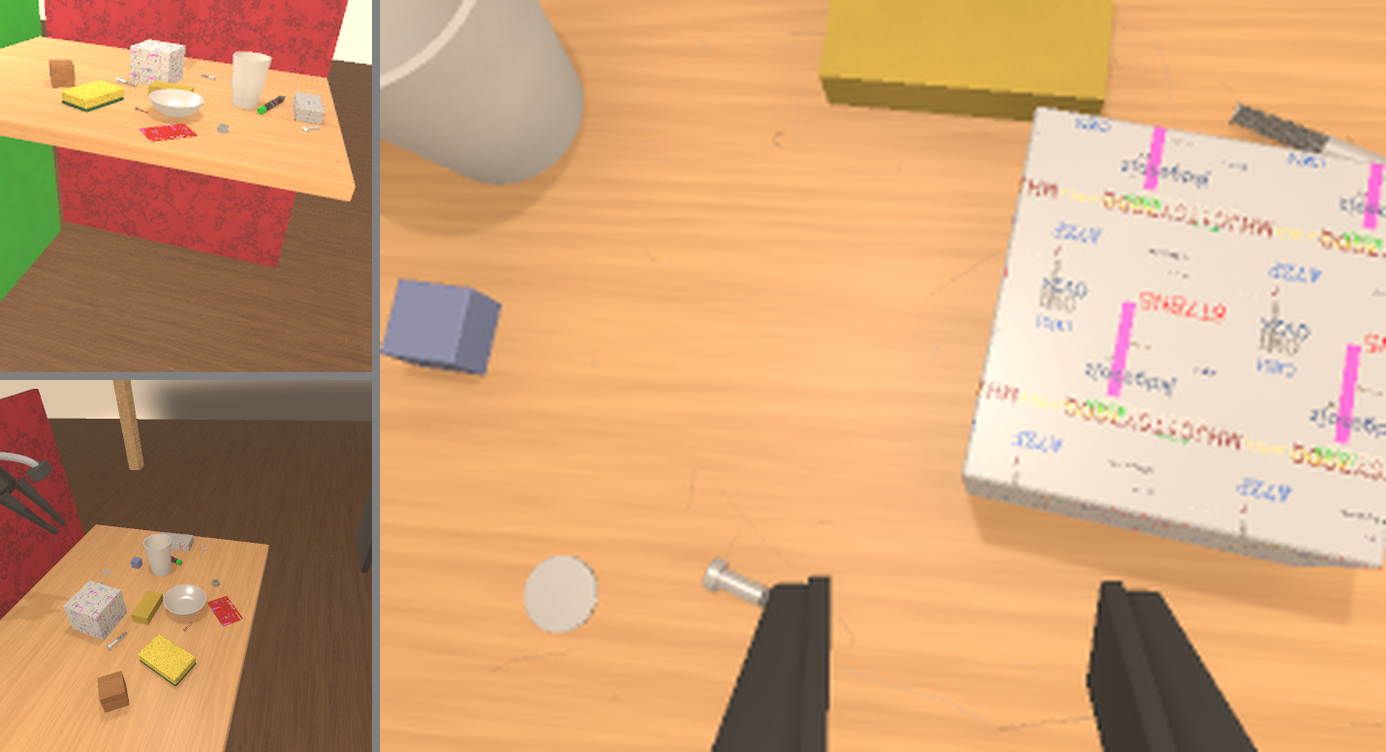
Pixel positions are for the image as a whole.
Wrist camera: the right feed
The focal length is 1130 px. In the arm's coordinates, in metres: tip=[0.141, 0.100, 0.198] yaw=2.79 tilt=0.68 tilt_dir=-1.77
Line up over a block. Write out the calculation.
Block: pixel (966, 37)
Going straight down, the gripper lands at: (978, 582)
Gap right in the image ≈ -0.003 m
Gap up in the image ≈ 0.161 m
Image right, in the arm's axes = (cos(yaw), sin(yaw)) = (cos(2.79), sin(2.79)) = (-0.939, 0.344)
Image up, in the arm's axes = (-sin(yaw), cos(yaw)) = (-0.344, -0.939)
Move = gap right * image right + gap up * image up = -0.003 * (-0.939, 0.344) + 0.161 * (-0.344, -0.939) = (-0.053, -0.152) m
Goal = tip + move = (0.141, 0.100) + (-0.053, -0.152) = (0.088, -0.052) m
Length of the move = sqrt((-0.053)^2 + (-0.152)^2) = 0.161 m
Lined up before the move (within 0.02 m)? 0.161 >= 0.02, so no
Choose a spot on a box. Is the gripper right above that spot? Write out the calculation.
Box: pixel (1202, 340)
Going straight down, the gripper lands at: (978, 582)
Gap right in the image ≈ 0.053 m
Gap up in the image ≈ 0.057 m
Image right, in the arm's axes = (cos(yaw), sin(yaw)) = (cos(2.79), sin(2.79)) = (-0.939, 0.344)
Image up, in the arm's axes = (-sin(yaw), cos(yaw)) = (-0.344, -0.939)
Move = gap right * image right + gap up * image up = 0.053 * (-0.939, 0.344) + 0.057 * (-0.344, -0.939) = (-0.069, -0.035) m
Goal = tip + move = (0.141, 0.100) + (-0.069, -0.035) = (0.072, 0.065) m
Length of the move = sqrt((-0.069)^2 + (-0.035)^2) = 0.077 m
Lined up (within 0.02 m)? 0.077 >= 0.02, so no
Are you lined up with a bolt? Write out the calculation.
Bolt: pixel (735, 582)
Going straight down, the gripper lands at: (978, 582)
Gap right in the image ≈ -0.070 m
Gap up in the image ≈ -0.001 m
Image right, in the arm's axes = (cos(yaw), sin(yaw)) = (cos(2.79), sin(2.79)) = (-0.939, 0.344)
Image up, in the arm's axes = (-sin(yaw), cos(yaw)) = (-0.344, -0.939)
Move = gap right * image right + gap up * image up = -0.070 * (-0.939, 0.344) + (-0.001) * (-0.344, -0.939) = (0.066, -0.023) m
Goal = tip + move = (0.141, 0.100) + (0.066, -0.023) = (0.207, 0.077) m
Length of the move = sqrt(0.066^2 + (-0.023)^2) = 0.070 m
Lined up (within 0.02 m)? 0.070 >= 0.02, so no
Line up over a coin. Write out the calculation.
Coin: pixel (559, 593)
Going straight down, the gripper lands at: (978, 582)
Gap right in the image ≈ -0.124 m
Gap up in the image ≈ -0.005 m
Image right, in the arm's axes = (cos(yaw), sin(yaw)) = (cos(2.79), sin(2.79)) = (-0.939, 0.344)
Image up, in the arm's axes = (-sin(yaw), cos(yaw)) = (-0.344, -0.939)
Move = gap right * image right + gap up * image up = -0.124 * (-0.939, 0.344) + (-0.005) * (-0.344, -0.939) = (0.118, -0.038) m
Goal = tip + move = (0.141, 0.100) + (0.118, -0.038) = (0.259, 0.062) m
Length of the move = sqrt(0.118^2 + (-0.038)^2) = 0.124 m
Lined up before the move (within 0.02 m)? 0.124 >= 0.02, so no
